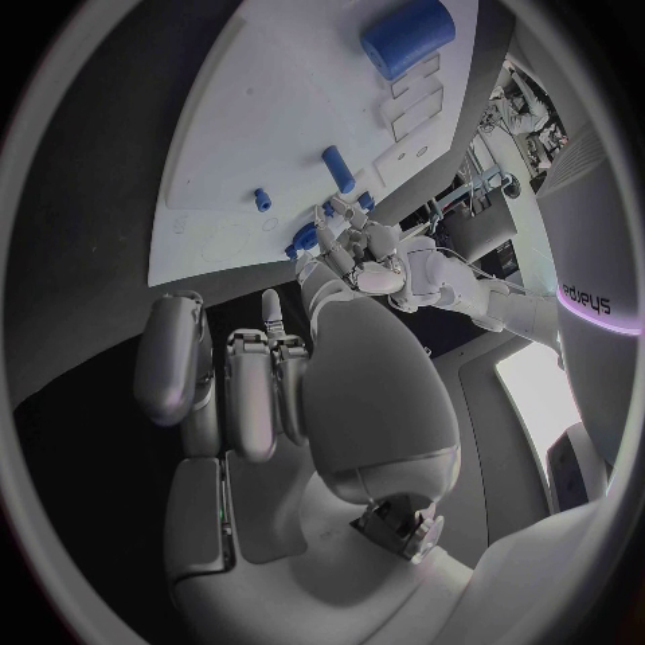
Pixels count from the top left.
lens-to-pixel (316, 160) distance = 14.8 centimetres.
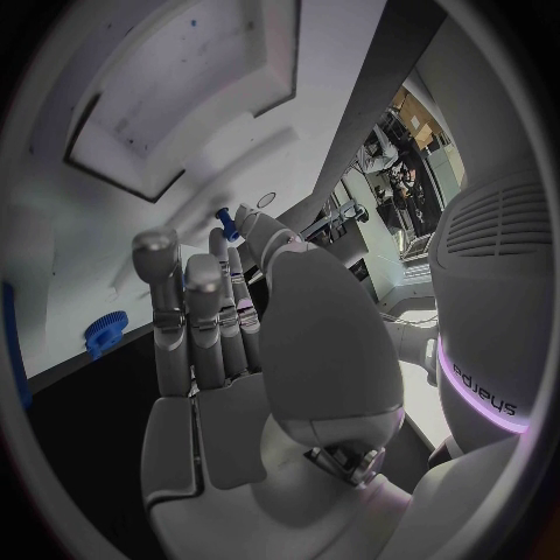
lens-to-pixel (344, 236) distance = 139.0 centimetres.
